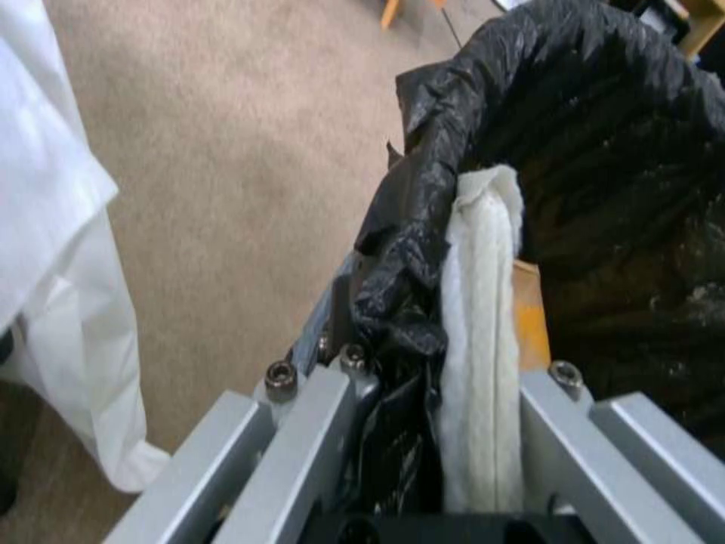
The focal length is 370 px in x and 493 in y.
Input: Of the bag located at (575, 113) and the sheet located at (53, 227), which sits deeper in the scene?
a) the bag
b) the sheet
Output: a
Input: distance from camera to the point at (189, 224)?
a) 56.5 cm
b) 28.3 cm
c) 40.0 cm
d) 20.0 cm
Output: a
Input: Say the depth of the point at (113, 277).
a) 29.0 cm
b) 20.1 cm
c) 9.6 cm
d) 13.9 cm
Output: a
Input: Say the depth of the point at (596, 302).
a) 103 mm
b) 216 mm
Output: b
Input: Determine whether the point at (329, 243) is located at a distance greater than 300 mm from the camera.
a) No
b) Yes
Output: b
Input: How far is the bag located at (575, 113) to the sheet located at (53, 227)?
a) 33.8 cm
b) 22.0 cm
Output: b
